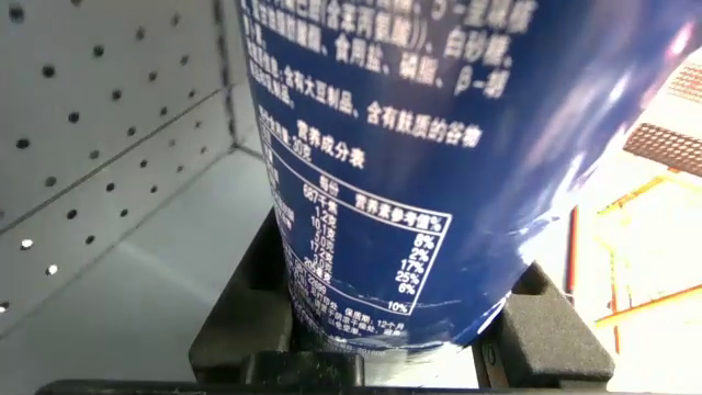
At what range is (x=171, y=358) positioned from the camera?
6.79 inches

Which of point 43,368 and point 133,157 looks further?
point 133,157

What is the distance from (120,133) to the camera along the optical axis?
0.198 meters

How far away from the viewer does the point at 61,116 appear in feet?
0.542

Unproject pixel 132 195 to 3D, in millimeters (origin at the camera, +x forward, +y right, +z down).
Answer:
(220, -133, -6)

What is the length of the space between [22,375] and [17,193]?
3.12 inches

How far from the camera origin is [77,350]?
0.540 ft

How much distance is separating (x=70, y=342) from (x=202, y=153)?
146 mm

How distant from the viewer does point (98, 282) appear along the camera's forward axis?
0.605 ft

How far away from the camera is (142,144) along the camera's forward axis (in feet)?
0.708

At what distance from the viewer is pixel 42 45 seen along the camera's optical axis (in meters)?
0.145

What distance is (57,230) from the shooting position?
0.604ft

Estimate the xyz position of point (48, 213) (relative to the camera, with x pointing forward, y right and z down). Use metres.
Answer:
(0.178, -0.150, 0.004)

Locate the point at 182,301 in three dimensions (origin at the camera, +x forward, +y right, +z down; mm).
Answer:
(192, -89, 51)

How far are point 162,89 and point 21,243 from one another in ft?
0.349

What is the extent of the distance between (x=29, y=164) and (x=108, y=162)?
41mm

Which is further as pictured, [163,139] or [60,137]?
[163,139]

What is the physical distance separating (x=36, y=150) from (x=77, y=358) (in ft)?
0.314

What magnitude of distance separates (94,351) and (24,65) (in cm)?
12.6

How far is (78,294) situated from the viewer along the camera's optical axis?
17.9 centimetres
